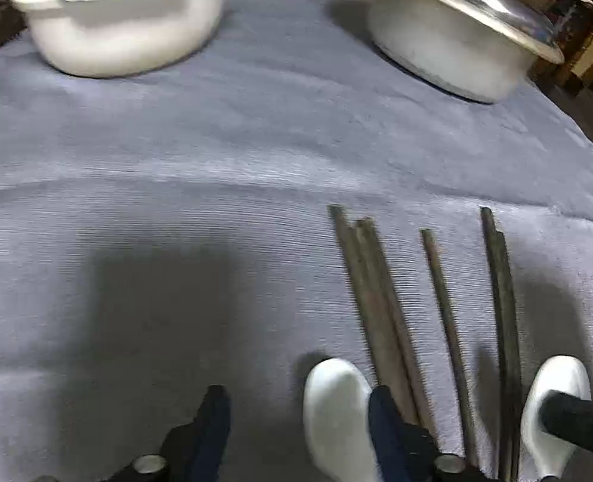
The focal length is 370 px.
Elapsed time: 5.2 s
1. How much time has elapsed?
The elapsed time is 5.2 s.
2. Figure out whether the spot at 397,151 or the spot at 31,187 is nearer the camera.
The spot at 31,187.
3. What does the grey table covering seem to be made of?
It seems to be made of fabric.
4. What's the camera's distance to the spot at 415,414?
Approx. 14.1 centimeters.
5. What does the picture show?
A robot gripper is over a grey cloth with dark chopstick-like sticks, white spoon-like utensils and two pale pots or bowls at the back.
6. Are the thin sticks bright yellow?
No, they're dark brown.
